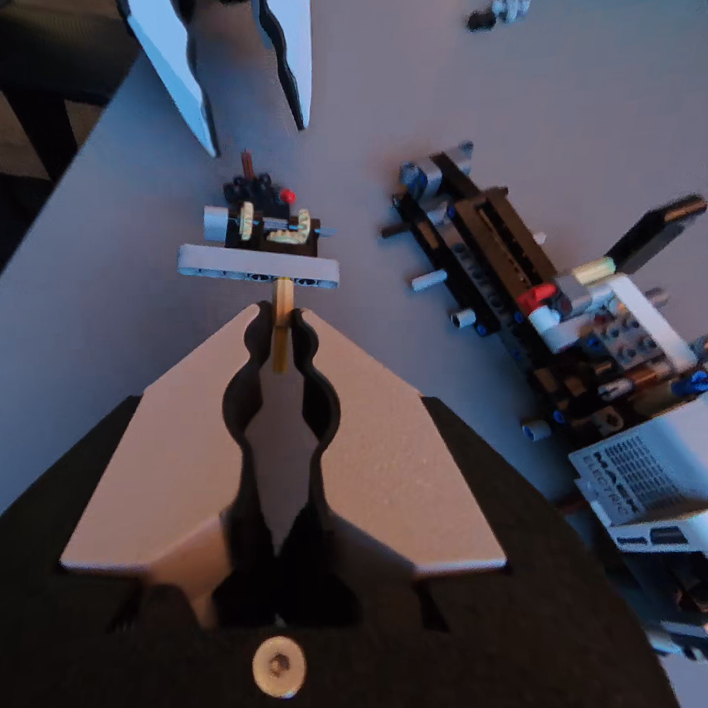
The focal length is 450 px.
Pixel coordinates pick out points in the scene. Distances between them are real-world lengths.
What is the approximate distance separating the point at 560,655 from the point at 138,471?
6.6 centimetres

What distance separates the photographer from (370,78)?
0.281 metres

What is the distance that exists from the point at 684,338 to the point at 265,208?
0.655ft

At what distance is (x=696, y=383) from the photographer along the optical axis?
143 millimetres

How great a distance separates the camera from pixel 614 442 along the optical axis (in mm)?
146

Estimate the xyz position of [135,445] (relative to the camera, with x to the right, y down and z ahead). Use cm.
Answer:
(-4.1, 1.7, 7.8)

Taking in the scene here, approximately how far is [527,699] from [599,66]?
0.347 m

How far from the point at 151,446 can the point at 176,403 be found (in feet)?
0.040

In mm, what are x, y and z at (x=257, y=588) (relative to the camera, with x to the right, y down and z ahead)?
(-37, 87, 163)

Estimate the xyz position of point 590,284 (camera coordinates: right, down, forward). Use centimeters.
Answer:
(8.2, -2.5, 17.6)

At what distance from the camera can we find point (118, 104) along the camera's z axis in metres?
0.257

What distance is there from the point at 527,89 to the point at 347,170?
0.123m

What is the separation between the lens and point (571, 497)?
0.186m

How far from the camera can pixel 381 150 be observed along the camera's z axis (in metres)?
0.258

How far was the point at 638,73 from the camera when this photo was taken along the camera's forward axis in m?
0.296

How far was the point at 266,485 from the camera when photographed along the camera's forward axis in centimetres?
17.8

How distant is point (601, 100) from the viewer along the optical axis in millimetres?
285
